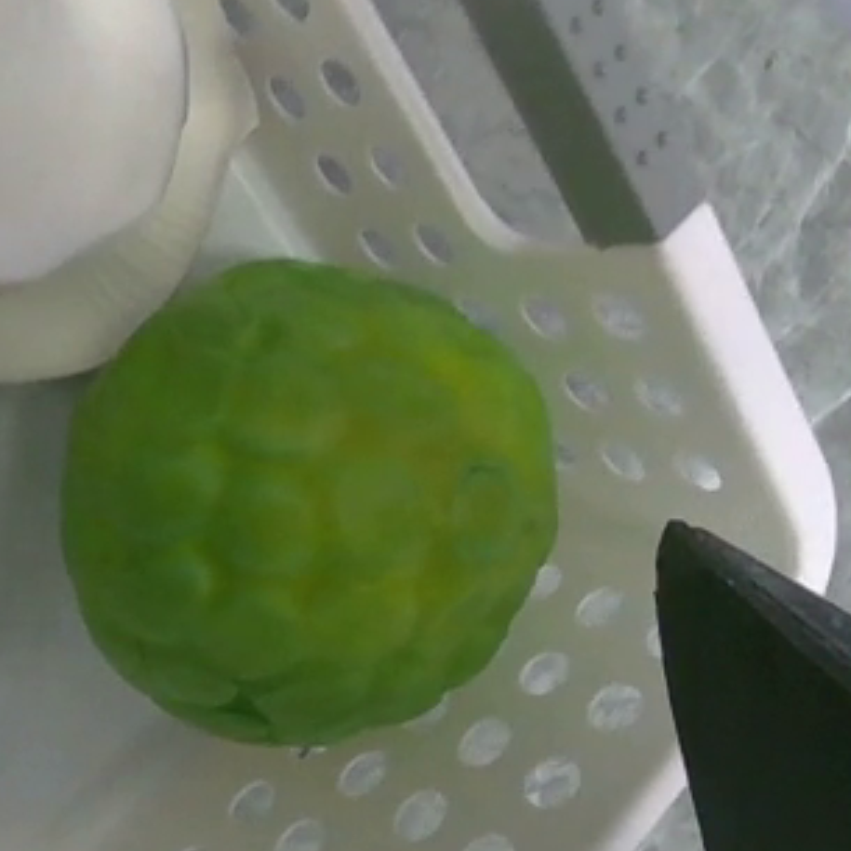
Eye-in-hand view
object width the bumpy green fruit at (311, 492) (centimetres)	7
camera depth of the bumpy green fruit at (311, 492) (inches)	6
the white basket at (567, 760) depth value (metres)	0.17
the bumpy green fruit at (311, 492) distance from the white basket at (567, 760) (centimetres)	5
